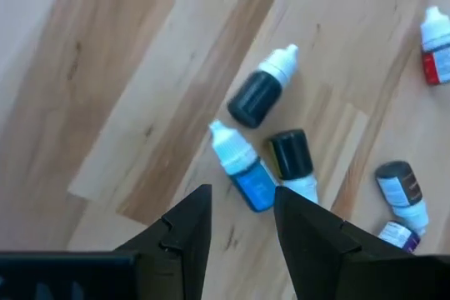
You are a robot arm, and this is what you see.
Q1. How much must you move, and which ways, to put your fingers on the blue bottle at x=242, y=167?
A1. left: 0.0in, up: 0.2in, forward: 0.8in

